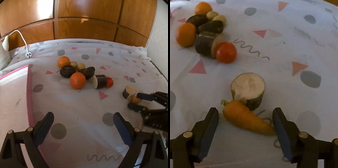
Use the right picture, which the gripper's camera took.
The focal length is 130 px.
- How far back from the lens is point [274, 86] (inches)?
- Around 5.8 in
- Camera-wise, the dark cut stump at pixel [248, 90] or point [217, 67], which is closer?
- The dark cut stump at pixel [248, 90]
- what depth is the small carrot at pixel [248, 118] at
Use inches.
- Around 4.2 in
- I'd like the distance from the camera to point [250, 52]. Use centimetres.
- Around 17.8 cm
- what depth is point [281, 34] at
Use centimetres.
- Around 20.7 cm
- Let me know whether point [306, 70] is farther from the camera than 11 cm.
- Yep
